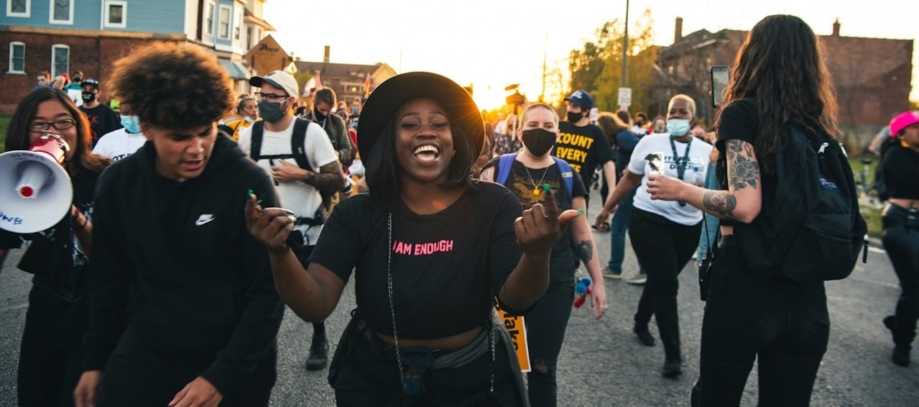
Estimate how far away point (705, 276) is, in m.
3.14
